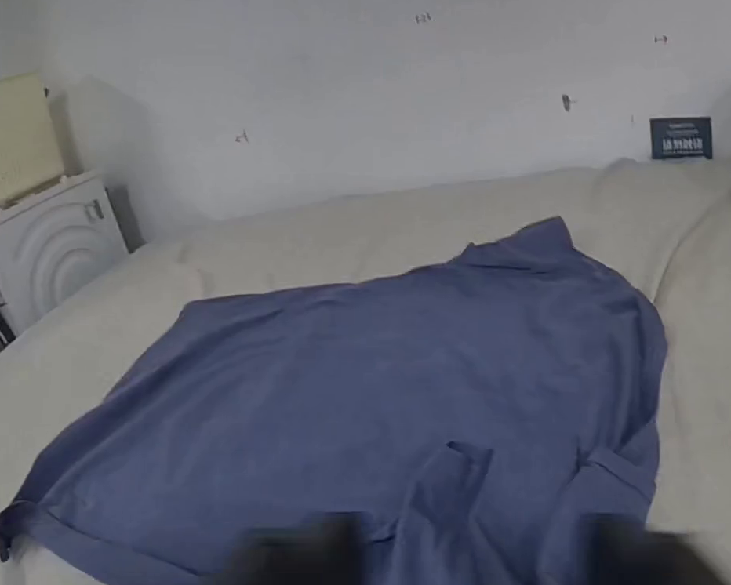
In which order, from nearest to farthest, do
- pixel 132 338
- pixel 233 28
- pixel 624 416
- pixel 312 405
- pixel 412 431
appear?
pixel 624 416 → pixel 412 431 → pixel 312 405 → pixel 132 338 → pixel 233 28

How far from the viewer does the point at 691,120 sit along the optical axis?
2.961 feet

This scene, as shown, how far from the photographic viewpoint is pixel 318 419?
0.381 m

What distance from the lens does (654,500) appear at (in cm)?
21.2

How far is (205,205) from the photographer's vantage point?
5.142 feet

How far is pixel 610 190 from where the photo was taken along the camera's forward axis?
77.2 cm

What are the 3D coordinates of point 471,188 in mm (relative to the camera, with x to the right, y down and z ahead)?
(243, -248, 1014)

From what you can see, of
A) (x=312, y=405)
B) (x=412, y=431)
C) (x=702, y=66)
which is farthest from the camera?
(x=702, y=66)

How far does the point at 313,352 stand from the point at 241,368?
91 millimetres

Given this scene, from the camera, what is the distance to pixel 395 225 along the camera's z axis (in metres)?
0.867

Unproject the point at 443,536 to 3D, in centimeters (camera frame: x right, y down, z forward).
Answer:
(4.1, 14.4, 23.5)

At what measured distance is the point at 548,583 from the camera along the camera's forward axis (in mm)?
178

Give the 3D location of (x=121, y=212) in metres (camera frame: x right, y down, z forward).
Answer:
(-1.051, -0.340, 1.740)

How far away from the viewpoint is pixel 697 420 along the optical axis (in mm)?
250

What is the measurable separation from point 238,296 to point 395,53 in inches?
32.50

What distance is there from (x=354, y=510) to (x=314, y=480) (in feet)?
0.156

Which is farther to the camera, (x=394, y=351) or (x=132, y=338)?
(x=132, y=338)

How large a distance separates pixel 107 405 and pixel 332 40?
1.102 meters

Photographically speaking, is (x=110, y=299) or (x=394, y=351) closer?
(x=394, y=351)

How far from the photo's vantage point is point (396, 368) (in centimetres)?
41.8

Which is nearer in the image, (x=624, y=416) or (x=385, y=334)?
(x=624, y=416)

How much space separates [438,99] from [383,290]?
789 mm

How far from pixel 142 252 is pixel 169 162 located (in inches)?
14.97
